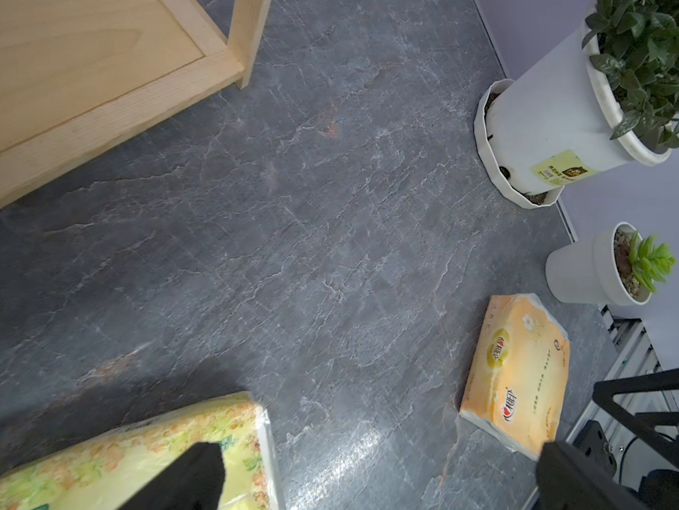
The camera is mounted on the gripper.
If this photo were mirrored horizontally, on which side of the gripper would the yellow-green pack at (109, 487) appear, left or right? right
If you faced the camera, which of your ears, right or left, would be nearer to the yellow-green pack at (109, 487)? right
